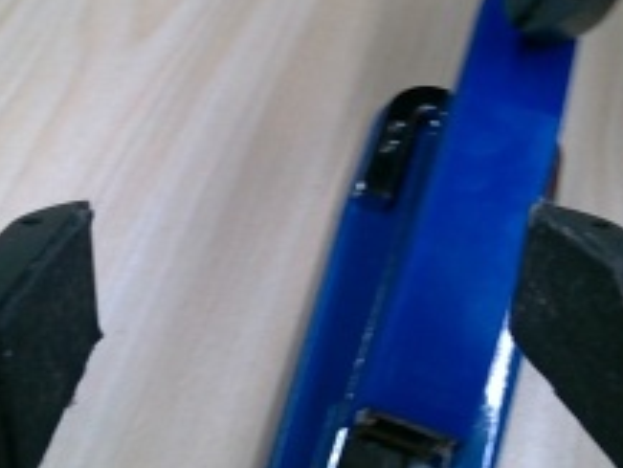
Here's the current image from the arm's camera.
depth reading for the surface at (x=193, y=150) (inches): 7.7
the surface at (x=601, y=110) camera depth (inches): 8.7
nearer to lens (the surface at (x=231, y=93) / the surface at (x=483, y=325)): surface at (x=483, y=325)
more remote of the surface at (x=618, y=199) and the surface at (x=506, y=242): surface at (x=618, y=199)
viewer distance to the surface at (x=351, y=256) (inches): 6.6
